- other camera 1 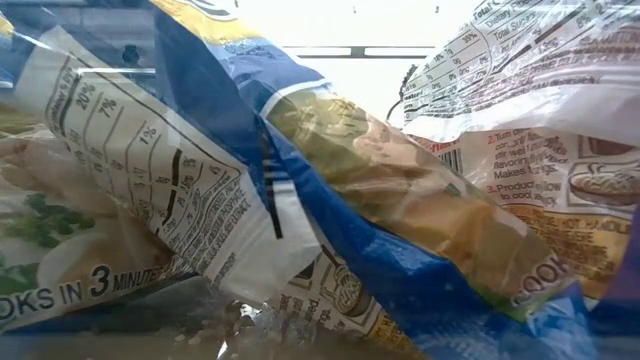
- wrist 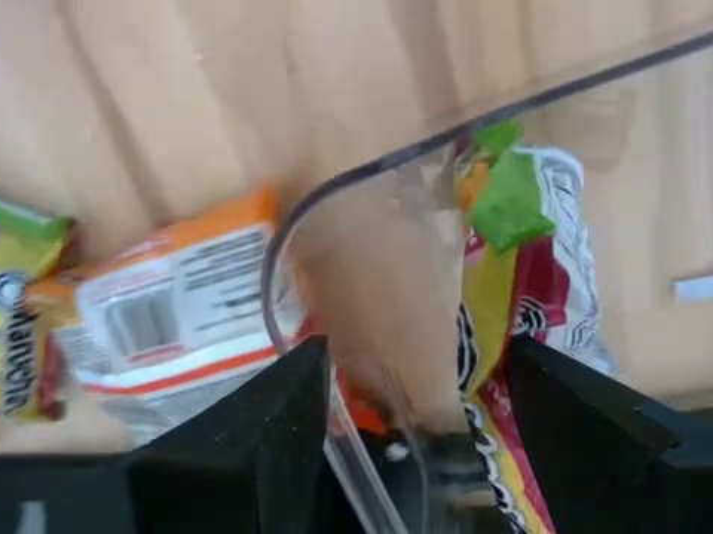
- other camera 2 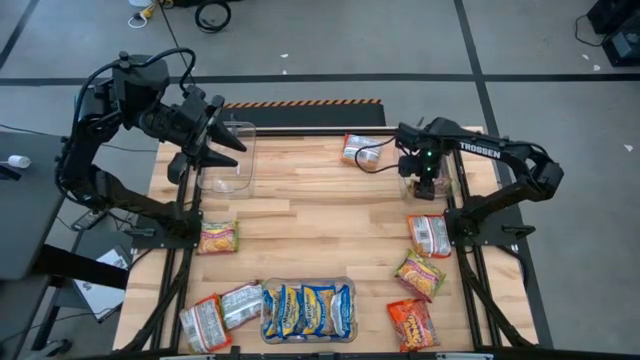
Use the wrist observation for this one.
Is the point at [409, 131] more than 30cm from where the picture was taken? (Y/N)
N
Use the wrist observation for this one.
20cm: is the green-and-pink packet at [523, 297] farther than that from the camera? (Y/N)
N
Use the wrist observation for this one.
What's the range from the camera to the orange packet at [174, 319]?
20.6cm
